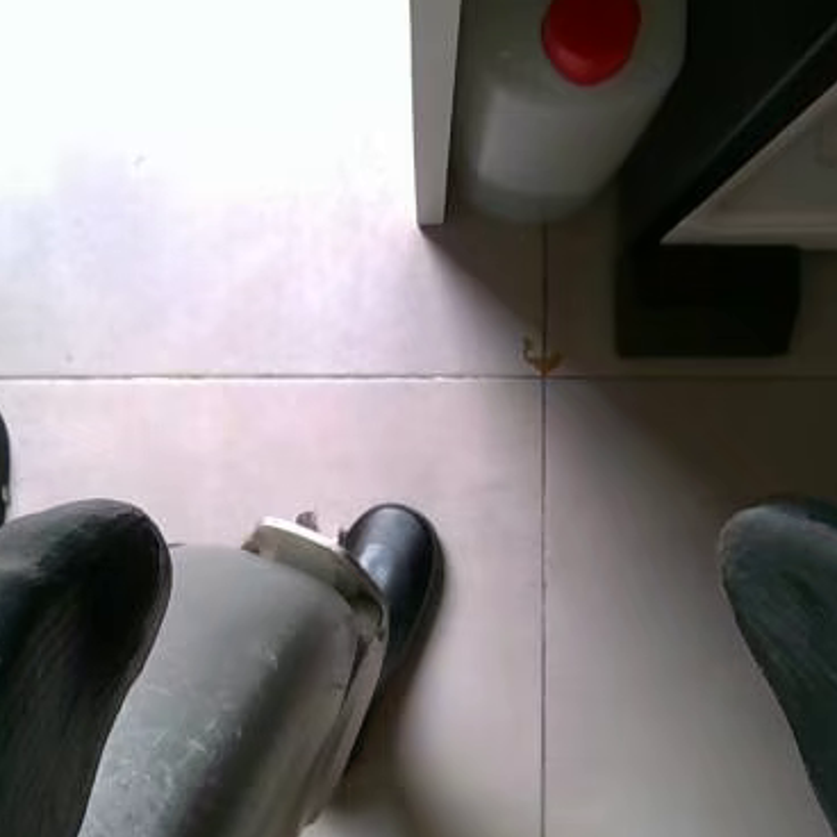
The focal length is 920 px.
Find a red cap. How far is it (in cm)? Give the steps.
Location: (576, 48)
Endpoints: (547, 9), (633, 44)
Size in the image = sqrt((633 - 547)^2 + (44 - 9)^2) = 93 px
Actual size ≈ 4.0 cm
Depth = focal length * actual size / size in the image = 920 * 4.0 / 93 = 39.6 cm
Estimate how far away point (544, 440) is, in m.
0.626
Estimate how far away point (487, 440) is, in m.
0.628
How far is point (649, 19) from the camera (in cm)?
39.7
